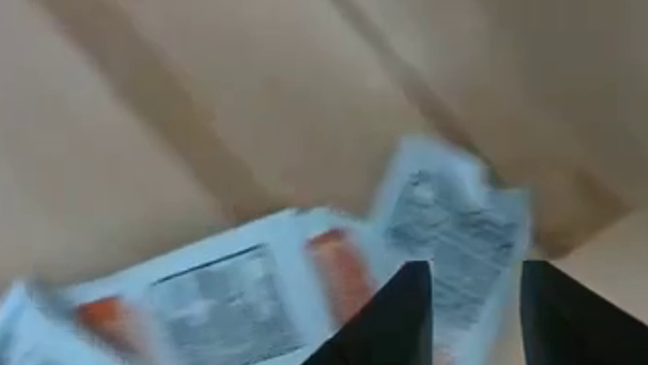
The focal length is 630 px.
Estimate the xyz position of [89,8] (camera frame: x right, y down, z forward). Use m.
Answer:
(-0.044, -0.033, 0.129)

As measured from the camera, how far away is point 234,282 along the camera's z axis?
13.4 centimetres

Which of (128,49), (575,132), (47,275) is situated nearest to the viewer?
(575,132)

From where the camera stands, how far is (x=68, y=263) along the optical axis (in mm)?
149

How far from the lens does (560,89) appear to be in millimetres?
106

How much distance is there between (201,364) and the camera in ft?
0.463

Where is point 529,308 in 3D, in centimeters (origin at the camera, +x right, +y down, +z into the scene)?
(3.3, 2.0, 9.7)

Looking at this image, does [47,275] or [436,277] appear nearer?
[436,277]

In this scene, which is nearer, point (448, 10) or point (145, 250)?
point (448, 10)

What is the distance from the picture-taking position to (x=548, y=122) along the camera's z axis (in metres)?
0.108

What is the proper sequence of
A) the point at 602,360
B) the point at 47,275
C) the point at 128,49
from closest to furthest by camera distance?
1. the point at 602,360
2. the point at 128,49
3. the point at 47,275

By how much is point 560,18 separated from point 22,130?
111 millimetres

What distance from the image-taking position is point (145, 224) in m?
0.140

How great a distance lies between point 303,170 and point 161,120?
0.100 ft

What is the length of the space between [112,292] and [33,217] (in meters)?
0.024

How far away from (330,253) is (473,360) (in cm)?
3.6

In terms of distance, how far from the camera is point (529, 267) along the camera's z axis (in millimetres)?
100

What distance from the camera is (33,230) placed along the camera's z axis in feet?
0.490

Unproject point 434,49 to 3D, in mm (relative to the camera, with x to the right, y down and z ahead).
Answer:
(20, -24, 111)

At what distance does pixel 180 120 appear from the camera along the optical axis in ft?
0.429

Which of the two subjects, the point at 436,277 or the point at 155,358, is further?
the point at 155,358

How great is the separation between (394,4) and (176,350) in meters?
0.087
